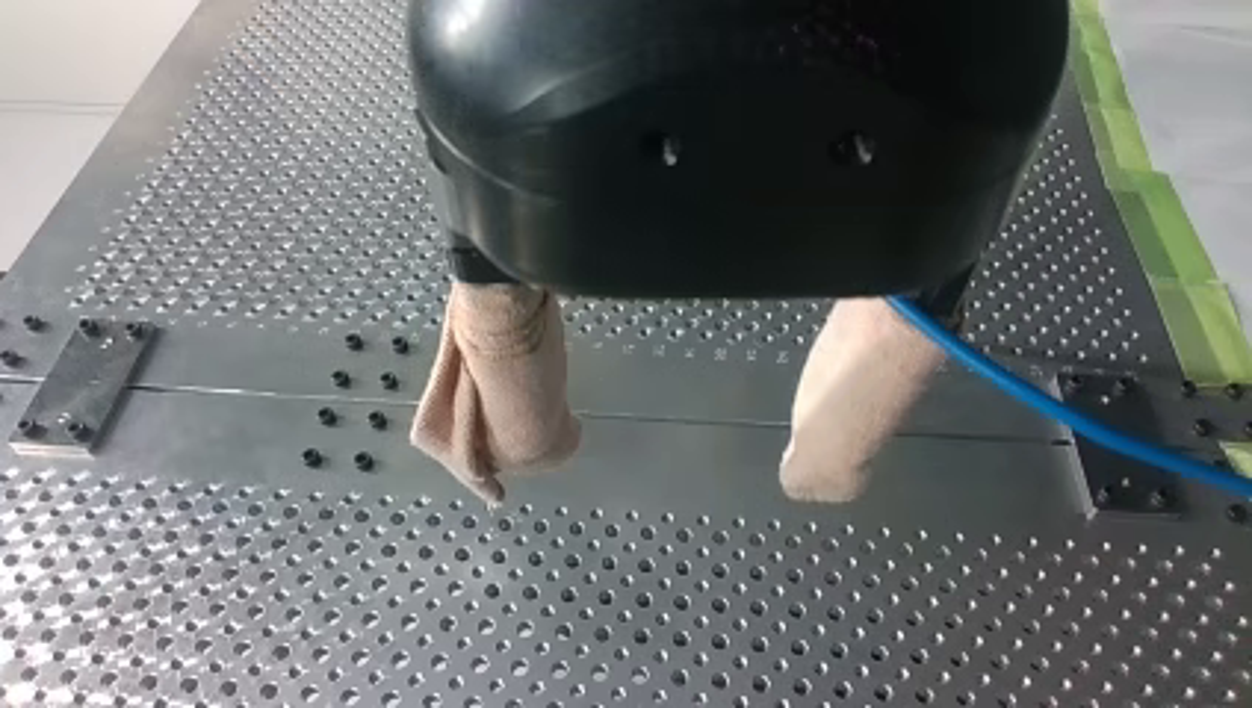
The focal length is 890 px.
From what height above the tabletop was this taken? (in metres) 0.442 meters
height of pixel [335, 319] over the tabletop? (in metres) 0.000 meters
